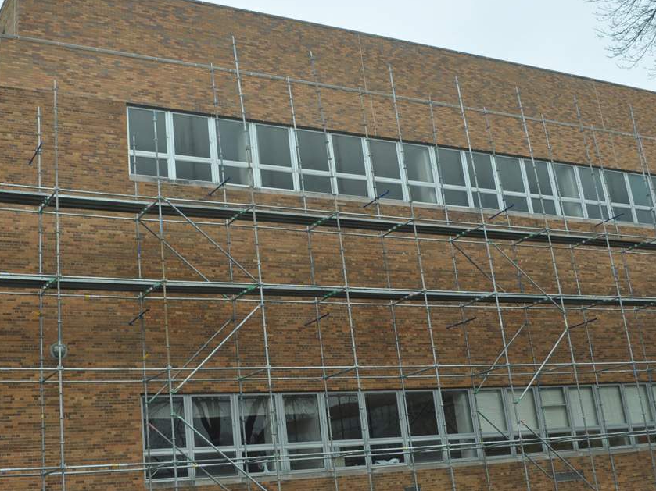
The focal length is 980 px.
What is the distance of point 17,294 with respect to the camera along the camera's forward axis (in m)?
13.6

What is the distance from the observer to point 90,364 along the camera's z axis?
13.9 meters

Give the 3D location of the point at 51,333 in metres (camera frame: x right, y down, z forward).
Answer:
(-3.92, 1.26, 13.77)

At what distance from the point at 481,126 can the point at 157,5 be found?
716cm

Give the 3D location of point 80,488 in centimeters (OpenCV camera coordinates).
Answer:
(-338, 332, 1336)

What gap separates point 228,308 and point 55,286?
2787mm

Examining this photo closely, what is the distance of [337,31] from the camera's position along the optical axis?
1883 centimetres

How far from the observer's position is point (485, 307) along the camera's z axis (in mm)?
18098

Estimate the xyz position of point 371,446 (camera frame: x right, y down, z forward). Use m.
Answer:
(0.70, 3.28, 16.19)

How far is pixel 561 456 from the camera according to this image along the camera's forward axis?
18271mm

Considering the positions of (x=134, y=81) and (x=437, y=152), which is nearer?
(x=134, y=81)

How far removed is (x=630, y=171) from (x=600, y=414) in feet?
20.0

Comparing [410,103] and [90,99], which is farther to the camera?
[410,103]

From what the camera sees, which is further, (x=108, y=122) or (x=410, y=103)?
(x=410, y=103)

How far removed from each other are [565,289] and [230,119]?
24.9 ft

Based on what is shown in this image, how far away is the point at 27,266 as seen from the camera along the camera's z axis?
1392 cm

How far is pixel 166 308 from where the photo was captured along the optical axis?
47.9 ft

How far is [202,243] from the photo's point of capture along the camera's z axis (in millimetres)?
15473

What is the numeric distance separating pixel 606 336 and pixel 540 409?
8.19 feet

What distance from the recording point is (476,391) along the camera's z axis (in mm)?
17545

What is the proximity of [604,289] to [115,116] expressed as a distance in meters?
10.6
